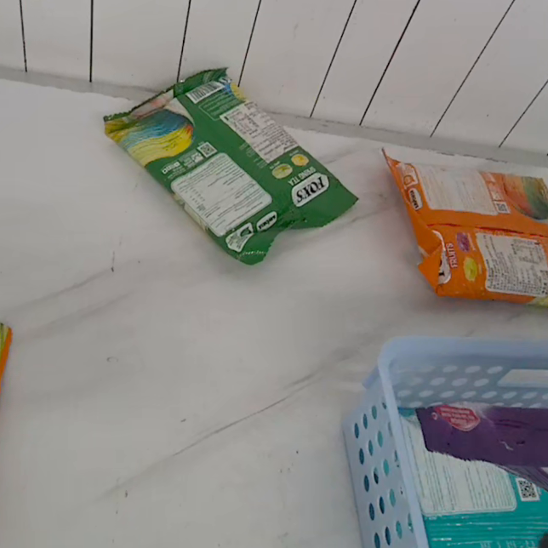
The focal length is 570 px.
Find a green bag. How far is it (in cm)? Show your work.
Location: (229, 162)
Edges: (157, 94), (294, 227)
Apparent span = sqrt((294 - 157)**2 + (227 - 94)**2) = 191 px
Physical span ~ 16.1 cm
Distance from the camera = focal length * physical span / apparent span = 570 * 16.1 / 191 = 48.0 cm
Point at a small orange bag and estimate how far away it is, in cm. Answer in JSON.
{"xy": [494, 239], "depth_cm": 46.3}
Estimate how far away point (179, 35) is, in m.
0.48
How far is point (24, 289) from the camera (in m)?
0.38
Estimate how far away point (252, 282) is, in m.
0.42
